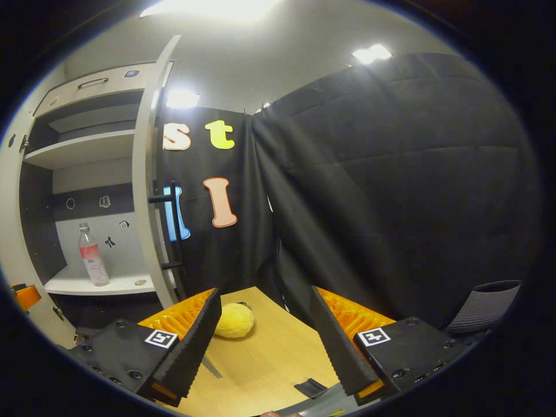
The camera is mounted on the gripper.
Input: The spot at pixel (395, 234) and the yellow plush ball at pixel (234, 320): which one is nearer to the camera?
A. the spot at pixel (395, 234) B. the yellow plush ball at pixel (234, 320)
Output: B
